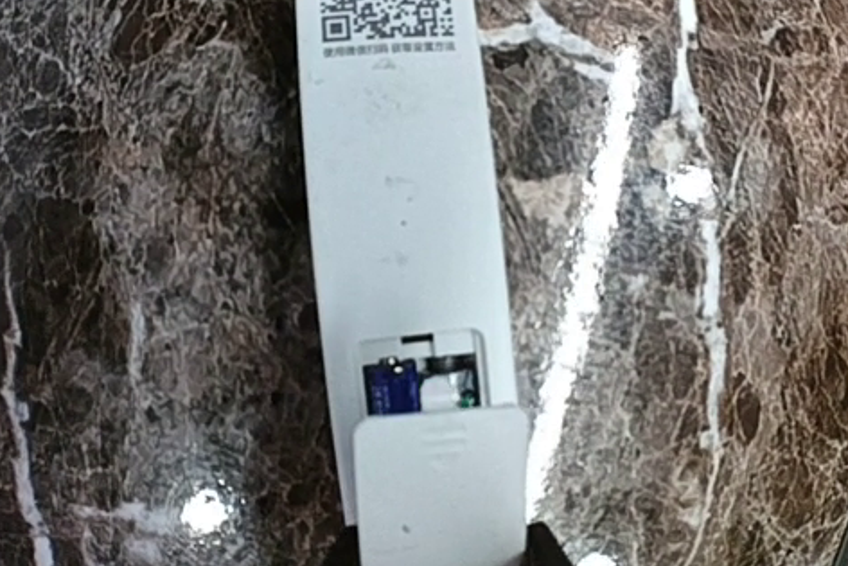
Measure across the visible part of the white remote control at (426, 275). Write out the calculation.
True size ≈ 3.5 cm
Edge pixels: (315, 290), (506, 266)
Size in the image = sqrt((506 - 315)^2 + (290 - 266)^2) = 193 px
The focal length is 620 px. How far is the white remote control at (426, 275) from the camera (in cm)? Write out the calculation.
Distance from the camera = focal length * true size / size in the image = 620 * 3.5 / 193 = 11.2 cm
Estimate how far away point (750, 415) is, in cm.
14.2
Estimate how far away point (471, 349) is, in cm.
11.1
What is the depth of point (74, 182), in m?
0.122
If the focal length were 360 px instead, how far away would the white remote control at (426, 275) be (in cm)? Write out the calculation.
Distance from the camera = focal length * true size / size in the image = 360 * 3.5 / 193 = 6.5 cm
